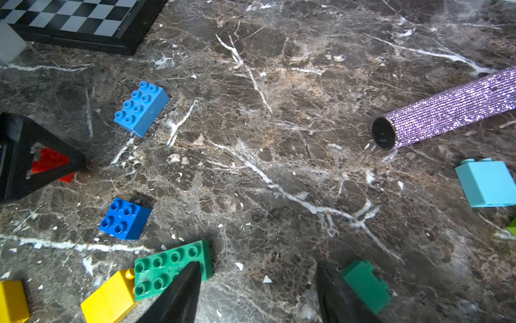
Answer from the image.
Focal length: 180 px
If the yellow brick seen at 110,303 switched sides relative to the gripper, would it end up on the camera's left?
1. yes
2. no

2

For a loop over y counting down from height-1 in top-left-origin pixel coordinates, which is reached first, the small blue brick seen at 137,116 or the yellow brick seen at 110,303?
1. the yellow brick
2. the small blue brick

1

